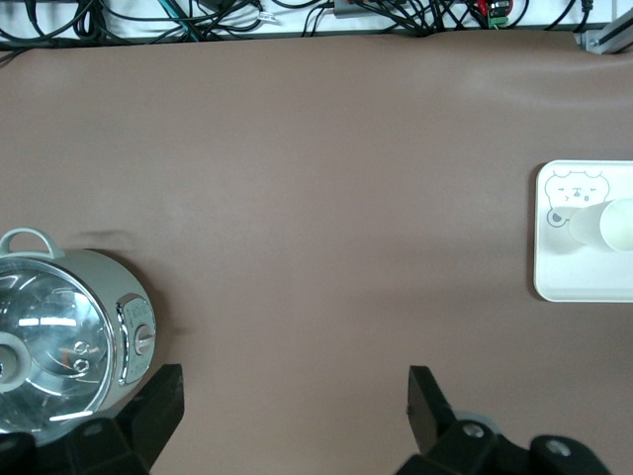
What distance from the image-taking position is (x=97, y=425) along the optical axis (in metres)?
0.11

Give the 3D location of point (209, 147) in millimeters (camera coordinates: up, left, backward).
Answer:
(148, 174, -602)

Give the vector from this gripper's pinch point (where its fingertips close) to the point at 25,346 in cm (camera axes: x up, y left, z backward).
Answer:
(-6.2, 33.6, -28.3)

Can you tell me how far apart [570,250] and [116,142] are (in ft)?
2.42

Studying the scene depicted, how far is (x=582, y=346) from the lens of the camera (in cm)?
60.8

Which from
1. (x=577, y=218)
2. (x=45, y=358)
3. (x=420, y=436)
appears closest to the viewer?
(x=420, y=436)

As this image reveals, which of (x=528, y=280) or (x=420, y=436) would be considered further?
(x=528, y=280)

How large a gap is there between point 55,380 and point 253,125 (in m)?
0.47

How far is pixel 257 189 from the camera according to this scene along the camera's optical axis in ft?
1.98

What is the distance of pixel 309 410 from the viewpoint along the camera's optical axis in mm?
609

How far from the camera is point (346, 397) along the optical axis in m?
0.61

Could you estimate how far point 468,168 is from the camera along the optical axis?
0.60 meters

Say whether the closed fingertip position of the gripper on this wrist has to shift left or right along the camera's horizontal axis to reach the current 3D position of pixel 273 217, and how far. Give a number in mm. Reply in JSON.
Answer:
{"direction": "left", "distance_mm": 62}

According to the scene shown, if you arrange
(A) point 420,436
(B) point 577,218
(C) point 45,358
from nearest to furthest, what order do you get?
(A) point 420,436
(C) point 45,358
(B) point 577,218

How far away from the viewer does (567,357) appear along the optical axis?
0.61m

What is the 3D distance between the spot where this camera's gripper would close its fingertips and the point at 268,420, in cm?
50.3

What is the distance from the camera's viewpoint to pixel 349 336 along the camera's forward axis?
0.61m

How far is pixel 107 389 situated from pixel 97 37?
52.6 cm

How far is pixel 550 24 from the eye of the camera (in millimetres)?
603

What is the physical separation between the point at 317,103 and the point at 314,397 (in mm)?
465

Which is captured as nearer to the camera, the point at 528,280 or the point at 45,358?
the point at 45,358

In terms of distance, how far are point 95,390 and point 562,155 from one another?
0.78 metres

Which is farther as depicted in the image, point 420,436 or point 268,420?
point 268,420

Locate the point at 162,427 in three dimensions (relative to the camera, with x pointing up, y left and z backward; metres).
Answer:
(-0.065, 0.055, -0.134)

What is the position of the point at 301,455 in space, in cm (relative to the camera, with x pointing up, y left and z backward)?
(-34.3, 3.0, -61.0)

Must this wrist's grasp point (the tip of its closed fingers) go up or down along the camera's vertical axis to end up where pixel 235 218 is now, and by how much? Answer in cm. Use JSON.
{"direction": "up", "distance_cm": 9.9}

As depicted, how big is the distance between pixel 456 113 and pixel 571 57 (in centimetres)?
20.1
